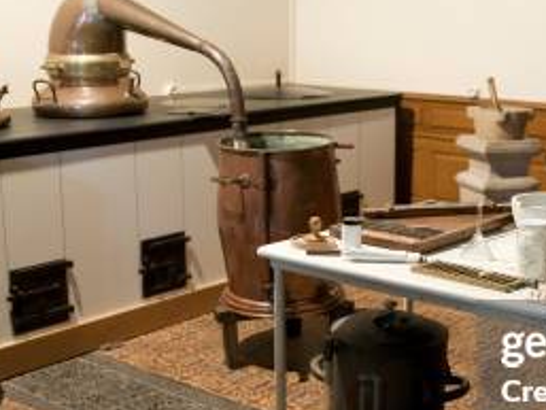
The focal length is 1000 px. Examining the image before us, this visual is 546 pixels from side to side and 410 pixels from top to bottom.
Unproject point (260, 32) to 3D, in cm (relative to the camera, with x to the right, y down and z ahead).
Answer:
(-7, -99, 578)

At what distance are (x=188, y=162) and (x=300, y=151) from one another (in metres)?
0.75

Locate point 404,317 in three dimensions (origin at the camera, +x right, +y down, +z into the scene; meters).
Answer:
(0.33, 0.28, 2.50)

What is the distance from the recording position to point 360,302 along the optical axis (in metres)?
4.70

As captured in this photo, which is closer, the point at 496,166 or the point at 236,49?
the point at 496,166

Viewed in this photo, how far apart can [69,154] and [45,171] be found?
12 centimetres

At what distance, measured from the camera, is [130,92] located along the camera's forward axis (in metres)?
4.45

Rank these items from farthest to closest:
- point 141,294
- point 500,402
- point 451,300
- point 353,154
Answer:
point 353,154 > point 141,294 > point 500,402 > point 451,300

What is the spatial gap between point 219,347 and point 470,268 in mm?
2056

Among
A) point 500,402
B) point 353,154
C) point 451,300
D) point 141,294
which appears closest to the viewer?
point 451,300

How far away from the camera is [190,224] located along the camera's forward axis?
442cm

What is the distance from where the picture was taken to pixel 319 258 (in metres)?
2.47

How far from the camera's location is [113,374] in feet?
12.7

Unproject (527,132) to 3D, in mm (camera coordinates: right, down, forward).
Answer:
(1273, -361, 4906)

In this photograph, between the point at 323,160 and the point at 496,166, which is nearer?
the point at 323,160

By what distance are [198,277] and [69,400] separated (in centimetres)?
103

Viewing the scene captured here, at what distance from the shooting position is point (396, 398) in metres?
2.39

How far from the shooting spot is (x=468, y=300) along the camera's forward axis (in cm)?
214

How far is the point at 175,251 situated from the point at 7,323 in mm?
840

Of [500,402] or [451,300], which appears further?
[500,402]

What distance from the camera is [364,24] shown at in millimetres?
5600

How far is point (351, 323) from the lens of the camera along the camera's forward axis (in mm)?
2488

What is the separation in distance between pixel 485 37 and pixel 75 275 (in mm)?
2416
